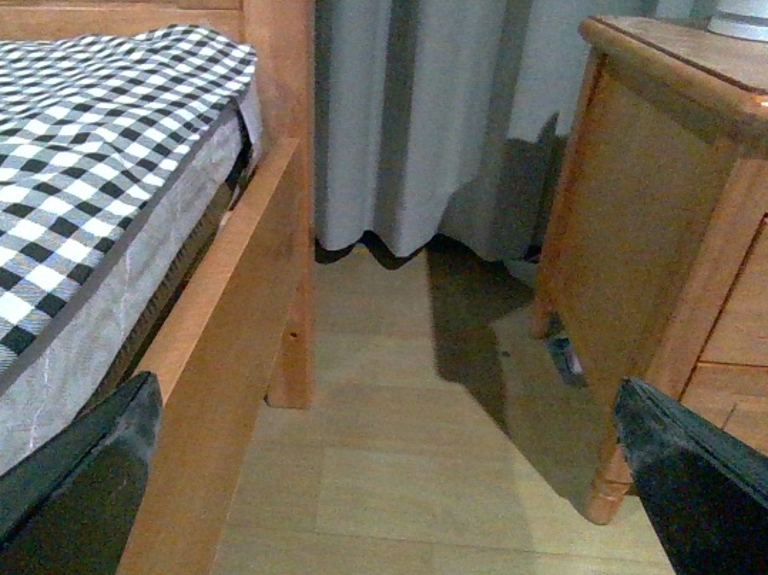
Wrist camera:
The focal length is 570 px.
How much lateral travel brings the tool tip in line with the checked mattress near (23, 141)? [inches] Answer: left by 6.8 inches
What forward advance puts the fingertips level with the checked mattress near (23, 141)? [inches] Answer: approximately 8.5 inches
